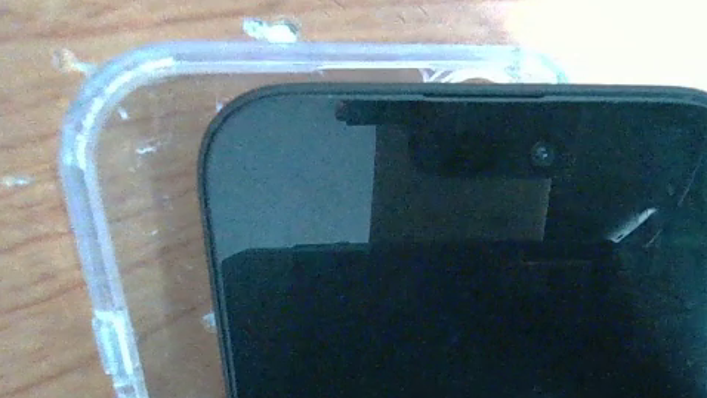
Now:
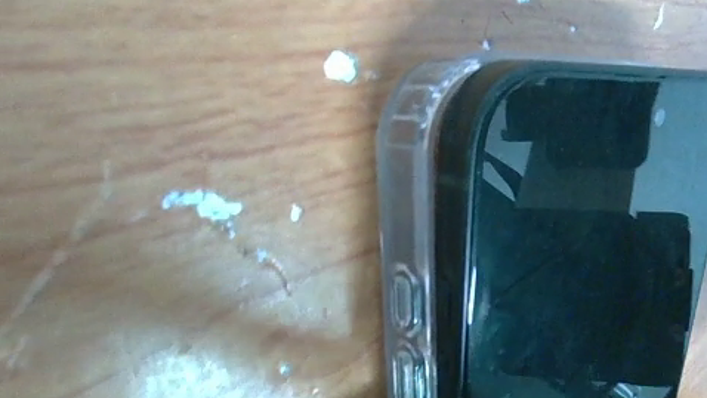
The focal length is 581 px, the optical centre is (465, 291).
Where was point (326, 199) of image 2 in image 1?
out of view
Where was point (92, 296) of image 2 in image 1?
out of view
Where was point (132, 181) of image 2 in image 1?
out of view
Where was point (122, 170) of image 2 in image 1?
out of view
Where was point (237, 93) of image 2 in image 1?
out of view
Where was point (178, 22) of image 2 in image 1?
out of view
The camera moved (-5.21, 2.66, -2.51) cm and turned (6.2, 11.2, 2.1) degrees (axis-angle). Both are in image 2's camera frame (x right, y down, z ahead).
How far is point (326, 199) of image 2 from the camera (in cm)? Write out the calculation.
Match in image 1: out of view, so can't triangulate
Depth by eye ≈ 8.1 cm
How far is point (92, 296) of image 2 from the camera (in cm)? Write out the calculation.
Match in image 1: out of view, so can't triangulate
Depth by eye ≈ 6.2 cm
